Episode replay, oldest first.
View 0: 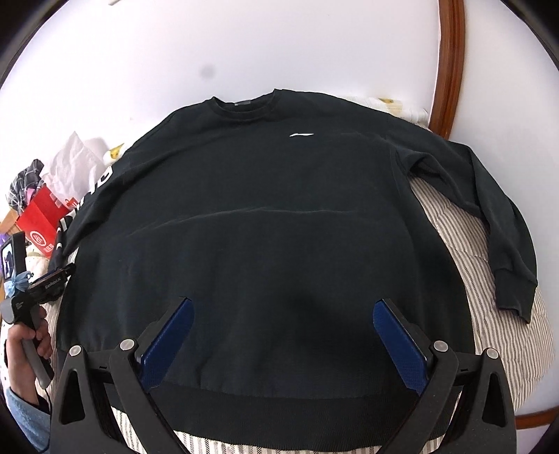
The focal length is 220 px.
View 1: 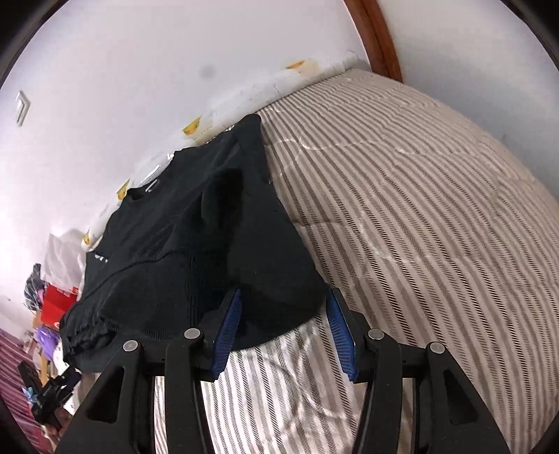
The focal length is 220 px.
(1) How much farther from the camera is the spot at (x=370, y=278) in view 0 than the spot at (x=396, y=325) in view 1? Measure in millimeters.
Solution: 79 mm.
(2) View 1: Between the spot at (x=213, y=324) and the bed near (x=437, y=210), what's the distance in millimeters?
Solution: 165 mm.
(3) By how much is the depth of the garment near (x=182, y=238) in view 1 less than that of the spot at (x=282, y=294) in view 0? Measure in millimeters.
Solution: 41 mm.
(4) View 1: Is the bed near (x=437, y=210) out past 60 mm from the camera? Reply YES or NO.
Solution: YES.
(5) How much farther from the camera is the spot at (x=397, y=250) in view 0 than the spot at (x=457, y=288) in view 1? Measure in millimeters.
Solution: 101 mm.
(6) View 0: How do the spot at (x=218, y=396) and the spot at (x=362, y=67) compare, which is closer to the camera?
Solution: The spot at (x=218, y=396).
